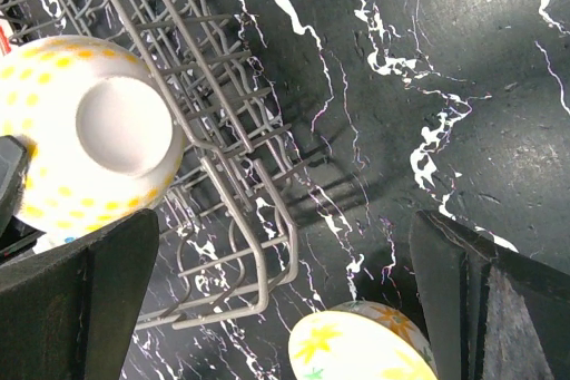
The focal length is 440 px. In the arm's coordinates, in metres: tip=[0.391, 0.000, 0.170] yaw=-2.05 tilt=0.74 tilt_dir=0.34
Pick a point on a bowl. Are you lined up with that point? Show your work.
Bowl: at (82, 104)
Where the gripper would land if lowered straight down: (427, 112)
Offset right in the image ≈ -0.130 m
Offset up in the image ≈ 0.017 m
Image right, in the arm's axes = (cos(yaw), sin(yaw)) = (cos(-2.05), sin(-2.05)) = (-0.461, -0.887)
Image up, in the arm's axes = (-sin(yaw), cos(yaw)) = (0.887, -0.461)
Move = offset right × image right + offset up × image up = -0.130 × (-0.461, -0.887) + 0.017 × (0.887, -0.461) = (0.075, 0.107) m
New position = tip + move = (0.391, 0.000) + (0.075, 0.107) = (0.466, 0.107) m
Length of the move = √(0.075² + 0.107²) = 0.131 m
Lined up (within 0.02 m)? 0.131 ≥ 0.02, so no
